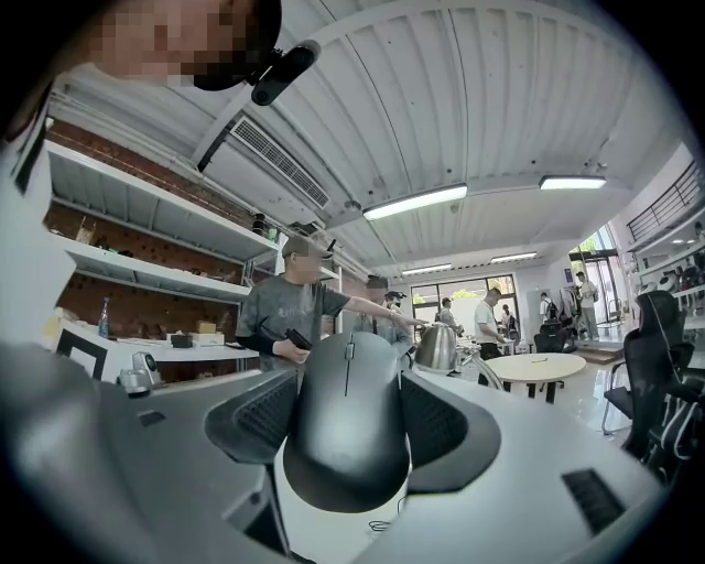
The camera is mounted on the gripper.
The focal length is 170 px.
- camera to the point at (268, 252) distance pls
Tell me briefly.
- About 1.39 m.
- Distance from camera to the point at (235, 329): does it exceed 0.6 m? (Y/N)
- Y
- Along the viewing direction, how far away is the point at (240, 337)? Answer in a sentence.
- Its depth is about 0.77 m.
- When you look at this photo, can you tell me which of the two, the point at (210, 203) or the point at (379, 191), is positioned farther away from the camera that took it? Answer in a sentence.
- That would be the point at (379, 191).
